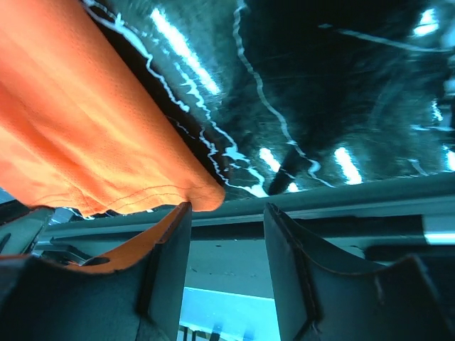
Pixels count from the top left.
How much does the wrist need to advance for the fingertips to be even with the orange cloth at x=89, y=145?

2.6 centimetres

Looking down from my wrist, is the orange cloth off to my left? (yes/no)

yes

